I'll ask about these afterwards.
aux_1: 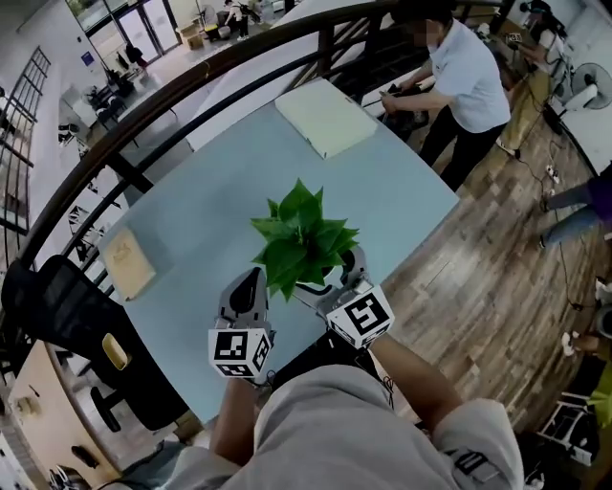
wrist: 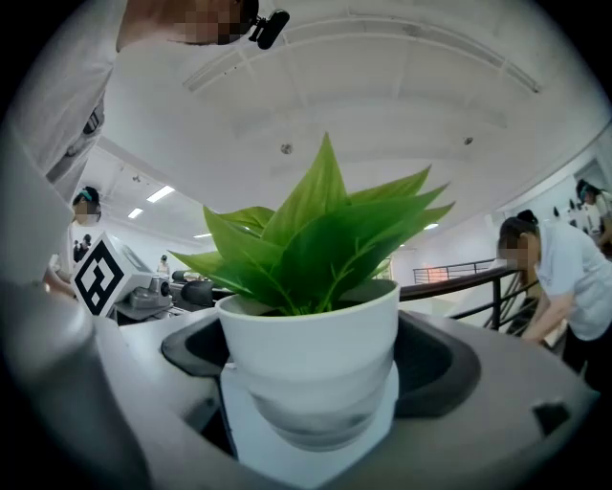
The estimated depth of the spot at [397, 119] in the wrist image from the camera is 1.99 meters.
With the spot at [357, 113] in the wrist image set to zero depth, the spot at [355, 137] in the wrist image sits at 0.55 meters.
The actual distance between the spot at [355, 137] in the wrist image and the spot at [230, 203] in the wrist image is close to 2.85 meters.
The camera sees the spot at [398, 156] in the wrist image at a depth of 2.93 meters.
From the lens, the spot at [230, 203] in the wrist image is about 2.52 meters away.
